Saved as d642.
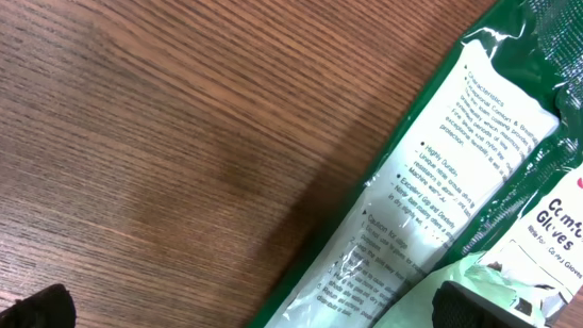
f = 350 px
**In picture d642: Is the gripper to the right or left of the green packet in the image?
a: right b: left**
b

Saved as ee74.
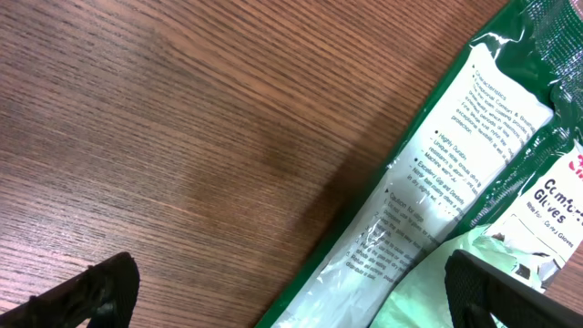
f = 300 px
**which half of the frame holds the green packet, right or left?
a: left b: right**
b

